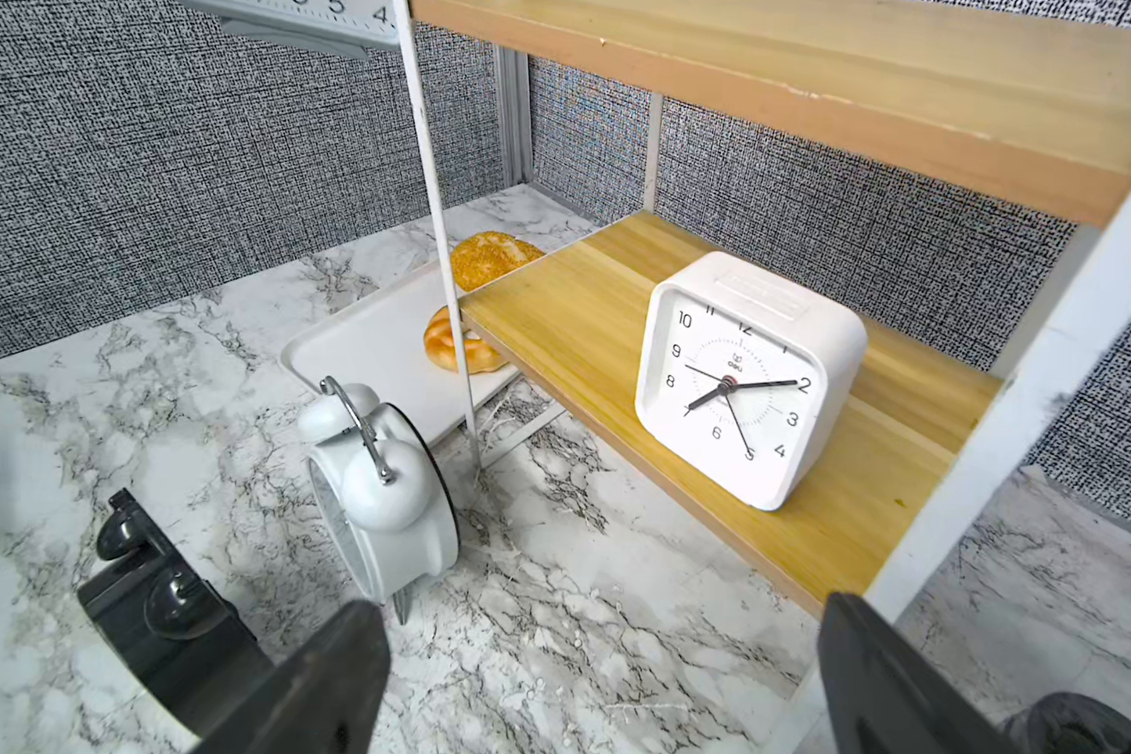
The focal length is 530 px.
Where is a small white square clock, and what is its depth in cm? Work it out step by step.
Location: (755, 348)
Edges: (693, 466), (781, 277)
Size in pixels = sqrt((781 - 693)^2 + (466 - 277)^2) = 208 px
Actual size ≈ 9.7 cm
Distance from the camera = focal length * actual size / size in pixels = 530 * 9.7 / 208 = 24.7 cm
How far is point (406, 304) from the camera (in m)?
0.64
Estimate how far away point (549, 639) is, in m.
0.36
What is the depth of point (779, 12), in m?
0.23
